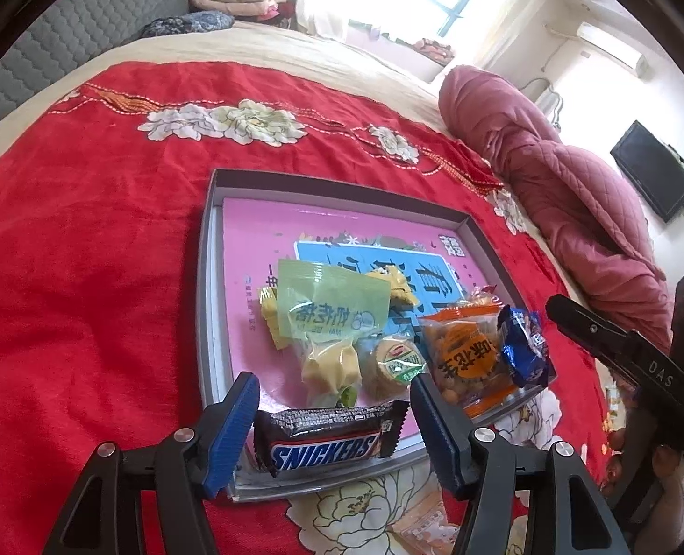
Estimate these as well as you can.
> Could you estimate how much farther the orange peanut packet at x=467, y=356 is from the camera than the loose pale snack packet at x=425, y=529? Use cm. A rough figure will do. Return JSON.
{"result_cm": 6}
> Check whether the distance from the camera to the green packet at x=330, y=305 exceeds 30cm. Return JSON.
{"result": false}
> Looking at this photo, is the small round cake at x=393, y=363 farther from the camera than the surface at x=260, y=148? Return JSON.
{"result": false}
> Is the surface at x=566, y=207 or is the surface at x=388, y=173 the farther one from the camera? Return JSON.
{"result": "surface at x=566, y=207"}
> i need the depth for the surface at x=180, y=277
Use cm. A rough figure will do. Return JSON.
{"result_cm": 16}
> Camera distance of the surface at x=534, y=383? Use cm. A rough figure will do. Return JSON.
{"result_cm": 19}
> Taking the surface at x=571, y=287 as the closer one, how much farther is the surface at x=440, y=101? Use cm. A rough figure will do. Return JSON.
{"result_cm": 20}
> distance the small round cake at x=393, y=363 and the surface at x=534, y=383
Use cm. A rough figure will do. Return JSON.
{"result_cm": 14}
